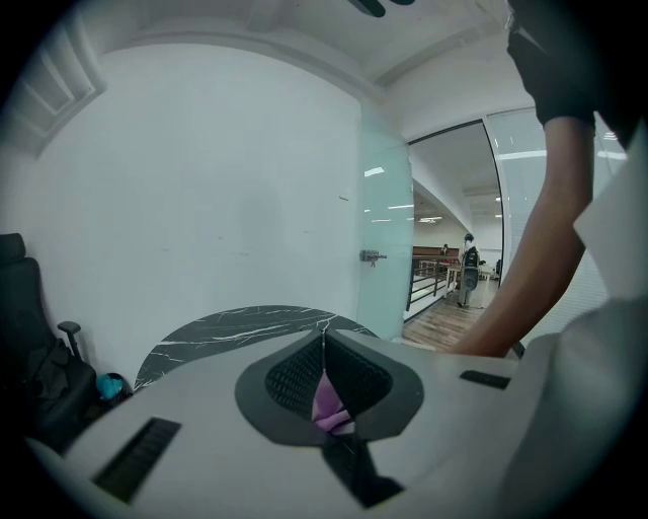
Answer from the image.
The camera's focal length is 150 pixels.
| the spot at pixel x=253, y=224 z distance from camera (m) | 0.755 |
| more distant of the spot at pixel x=418, y=340 / the spot at pixel x=304, y=315 | spot at pixel x=418, y=340 |
| the spot at pixel x=279, y=197 z-depth (m) | 0.813 |
